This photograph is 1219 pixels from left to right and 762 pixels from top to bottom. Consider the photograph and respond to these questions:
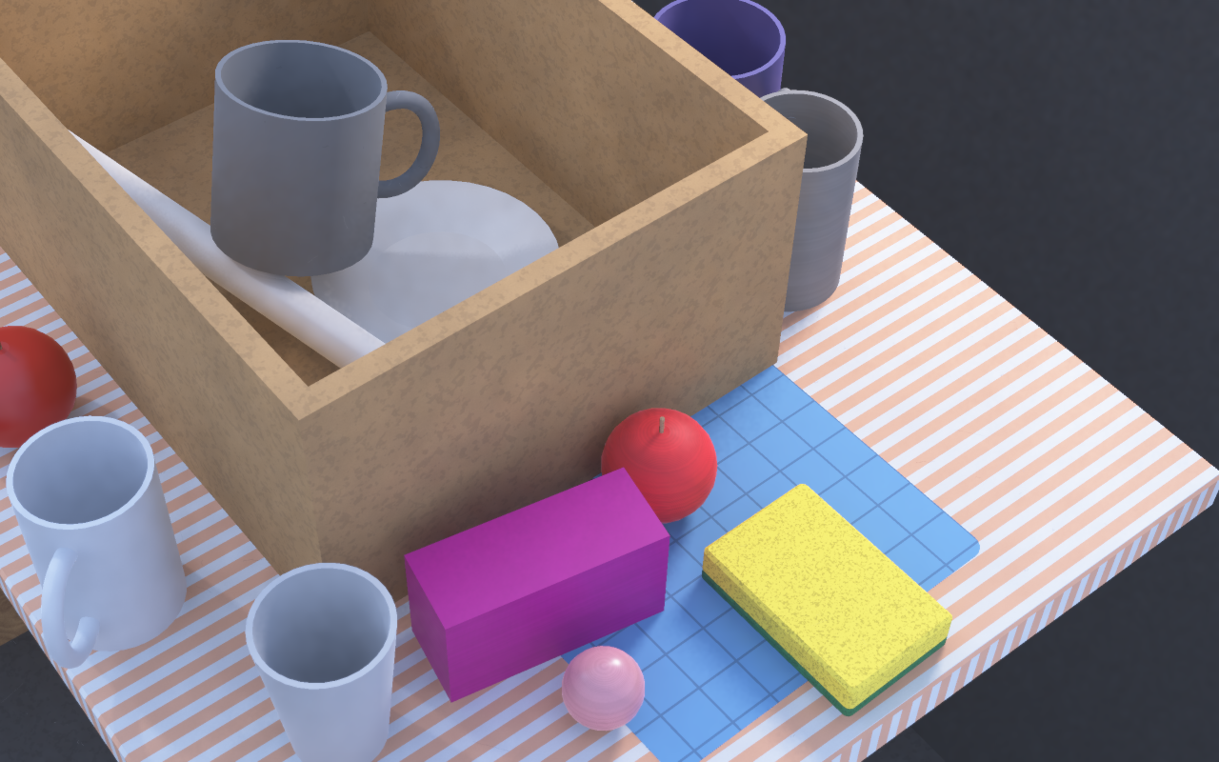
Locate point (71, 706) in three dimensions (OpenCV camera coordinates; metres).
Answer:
(-0.570, 0.345, 1.954)

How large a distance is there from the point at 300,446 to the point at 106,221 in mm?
167

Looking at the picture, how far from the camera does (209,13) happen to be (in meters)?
1.132

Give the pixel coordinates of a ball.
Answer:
(603,688)

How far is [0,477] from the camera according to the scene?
980 mm

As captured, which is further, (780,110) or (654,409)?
(780,110)

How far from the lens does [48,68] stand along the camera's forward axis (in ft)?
3.536

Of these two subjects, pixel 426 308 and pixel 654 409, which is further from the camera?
pixel 426 308

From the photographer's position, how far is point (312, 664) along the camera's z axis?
2.870ft

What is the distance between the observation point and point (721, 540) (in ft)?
3.058

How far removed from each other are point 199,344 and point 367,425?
0.095 meters

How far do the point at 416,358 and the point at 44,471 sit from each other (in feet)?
0.672

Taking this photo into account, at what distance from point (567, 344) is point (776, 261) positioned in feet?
0.477

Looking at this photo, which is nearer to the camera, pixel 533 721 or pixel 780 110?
pixel 533 721

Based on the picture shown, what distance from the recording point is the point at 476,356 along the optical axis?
0.847 metres

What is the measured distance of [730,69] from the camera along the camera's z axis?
3.736ft

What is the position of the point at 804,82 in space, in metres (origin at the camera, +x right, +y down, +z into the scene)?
(0.167, -0.256, 1.578)

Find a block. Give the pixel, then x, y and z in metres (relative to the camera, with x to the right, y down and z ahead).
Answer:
[537, 583], at (-0.034, 0.095, 0.864)

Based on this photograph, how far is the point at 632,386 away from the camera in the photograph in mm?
956
